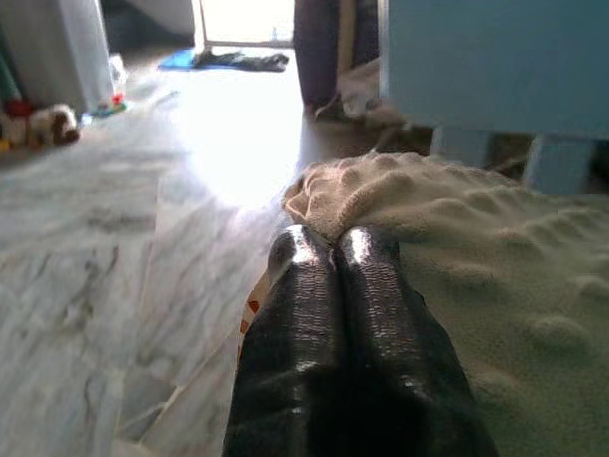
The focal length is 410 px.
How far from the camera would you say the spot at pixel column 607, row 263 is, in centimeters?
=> Looks like 12.2 centimeters.
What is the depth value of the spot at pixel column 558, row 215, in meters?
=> 0.146 meters from the camera.
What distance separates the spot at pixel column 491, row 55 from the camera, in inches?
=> Roughly 12.5 inches from the viewpoint.
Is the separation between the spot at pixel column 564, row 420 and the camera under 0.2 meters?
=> yes
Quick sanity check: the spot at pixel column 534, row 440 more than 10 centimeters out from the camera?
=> no
